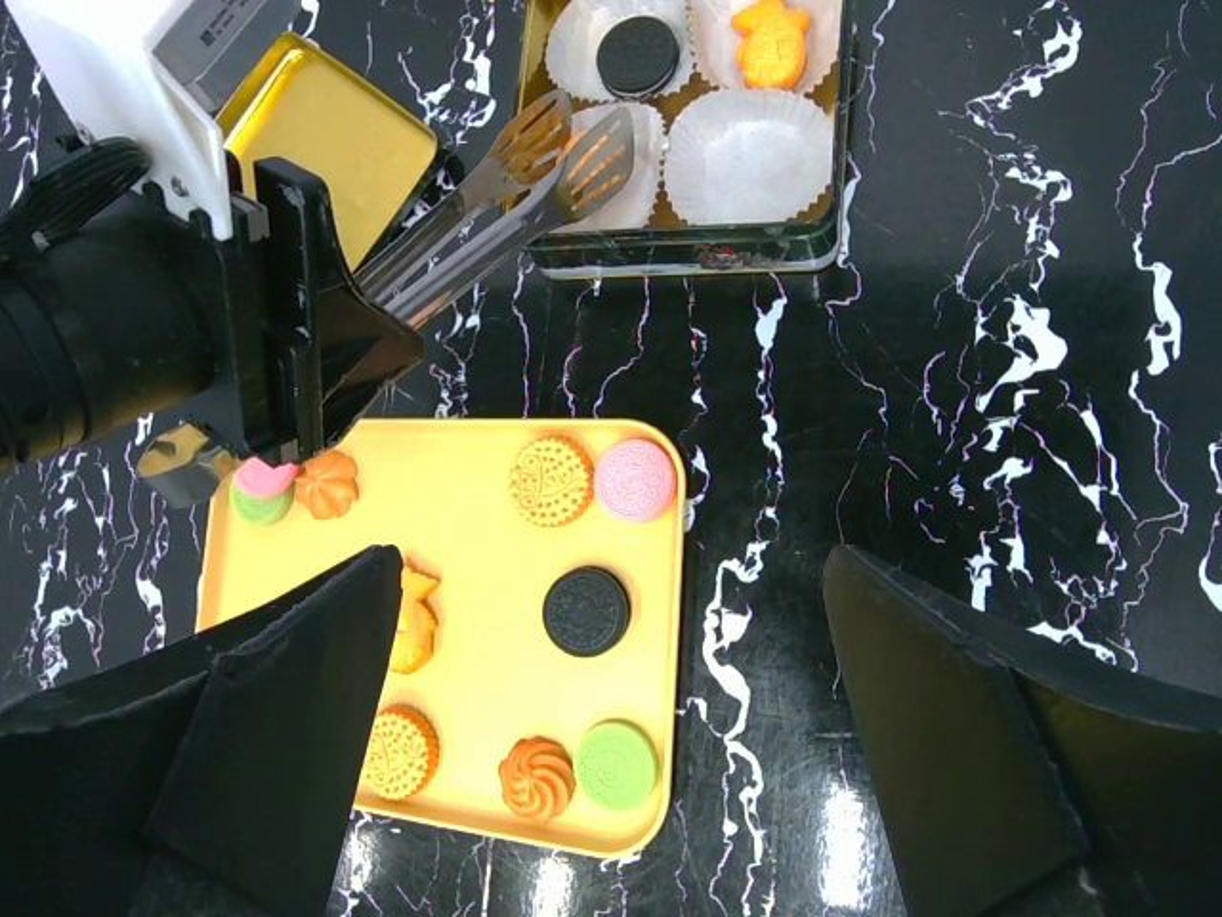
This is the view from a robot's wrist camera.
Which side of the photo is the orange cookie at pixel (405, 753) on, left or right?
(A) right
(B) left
B
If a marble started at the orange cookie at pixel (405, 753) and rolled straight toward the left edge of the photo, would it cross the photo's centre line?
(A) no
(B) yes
A
